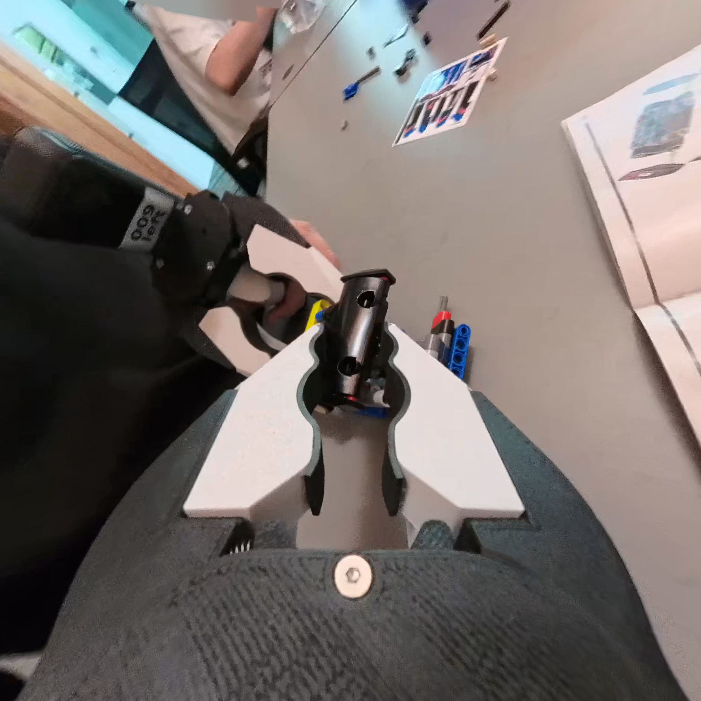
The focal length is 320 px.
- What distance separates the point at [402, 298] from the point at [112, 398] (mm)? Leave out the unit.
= 240
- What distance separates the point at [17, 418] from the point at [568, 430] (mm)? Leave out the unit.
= 329
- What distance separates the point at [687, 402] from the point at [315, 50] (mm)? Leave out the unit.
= 812
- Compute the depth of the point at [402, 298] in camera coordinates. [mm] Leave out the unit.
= 227
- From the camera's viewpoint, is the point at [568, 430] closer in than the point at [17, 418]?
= Yes.
